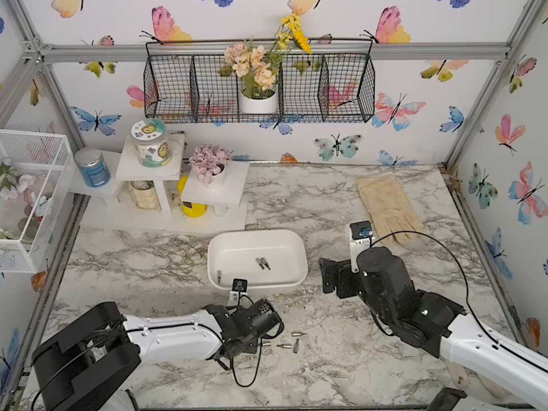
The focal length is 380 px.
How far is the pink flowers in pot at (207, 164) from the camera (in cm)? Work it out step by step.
Endpoints: (189, 158), (225, 169)
Actual size ≈ 8.8 cm
Apparent size = √((225 − 189)² + (169 − 158)²) = 38 px
Depth = focal length × actual size ÷ apparent size = 380 × 8.8 ÷ 38 = 88.0 cm
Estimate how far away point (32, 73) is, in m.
0.944
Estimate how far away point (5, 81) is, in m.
0.865
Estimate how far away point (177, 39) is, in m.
0.958
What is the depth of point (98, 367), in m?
0.439
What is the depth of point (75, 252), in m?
1.030
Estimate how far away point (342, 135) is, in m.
1.185
